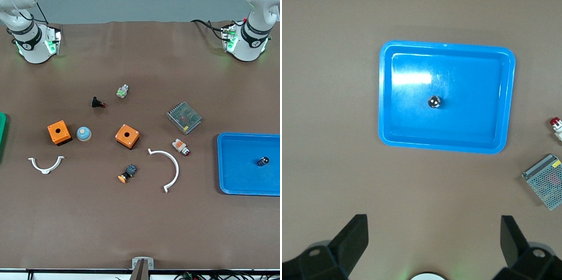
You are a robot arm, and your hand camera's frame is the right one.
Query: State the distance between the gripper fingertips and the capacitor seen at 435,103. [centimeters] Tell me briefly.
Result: About 41.7 centimetres straight-line.
